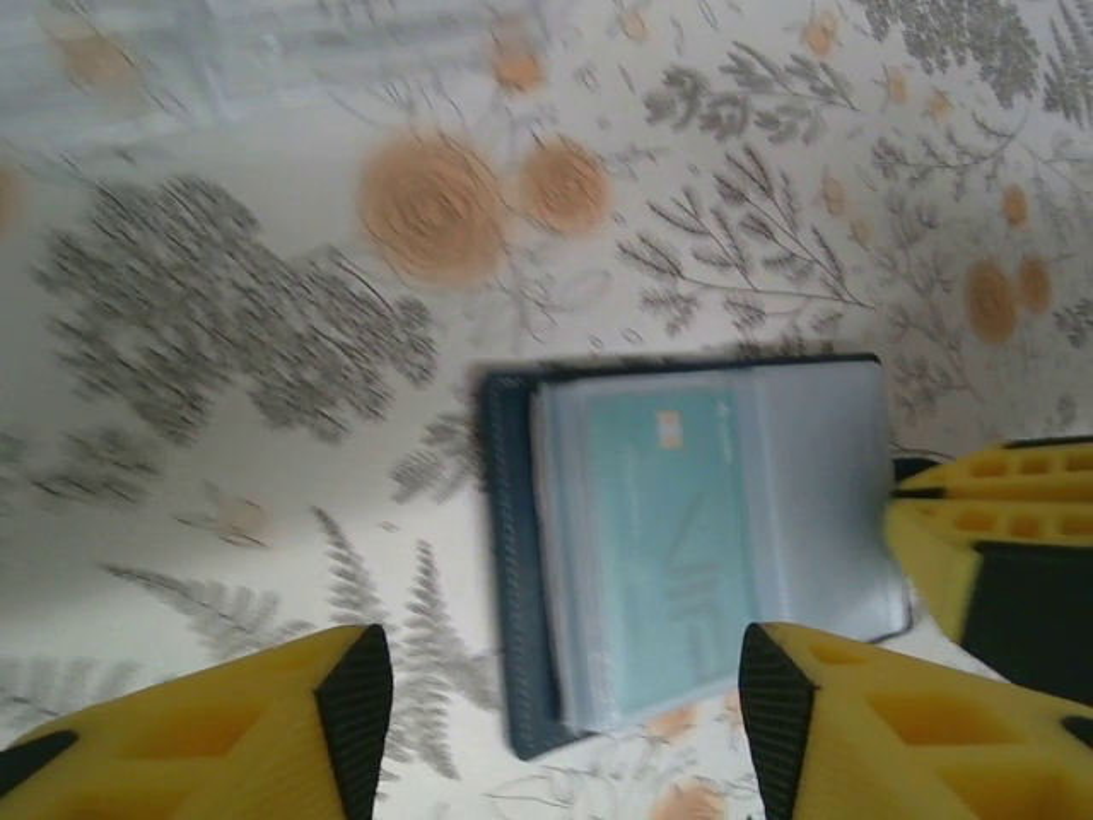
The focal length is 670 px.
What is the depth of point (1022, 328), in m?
0.311
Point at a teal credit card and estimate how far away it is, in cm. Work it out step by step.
Location: (670, 508)
Edges: (659, 389), (686, 700)
Apparent size = sqrt((686 - 659)^2 + (700 - 389)^2) = 312 px
Real size ≈ 9.0 cm
Depth = focal length * real size / apparent size = 670 * 9.0 / 312 = 19.3 cm
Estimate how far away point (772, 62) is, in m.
0.244
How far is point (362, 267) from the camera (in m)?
0.168
